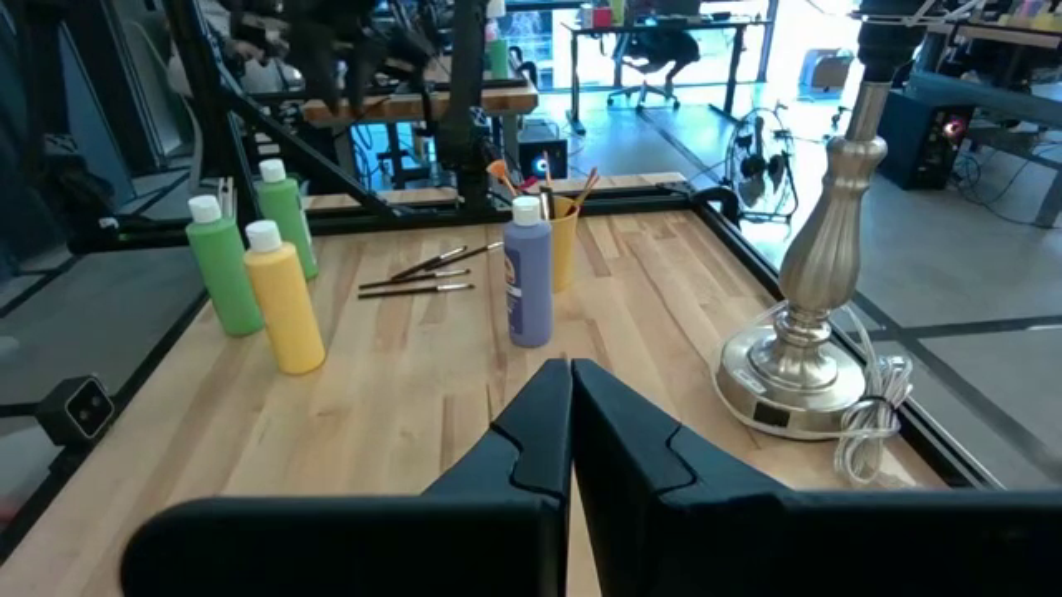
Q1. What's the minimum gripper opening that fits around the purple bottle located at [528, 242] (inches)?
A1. Around 1.8 in.

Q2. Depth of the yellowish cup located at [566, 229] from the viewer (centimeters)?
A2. Around 64.2 cm.

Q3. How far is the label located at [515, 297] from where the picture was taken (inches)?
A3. Around 22.4 in.

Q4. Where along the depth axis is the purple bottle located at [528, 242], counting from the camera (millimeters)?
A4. Around 526 mm.

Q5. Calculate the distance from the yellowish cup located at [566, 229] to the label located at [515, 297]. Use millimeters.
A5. Around 123 mm.

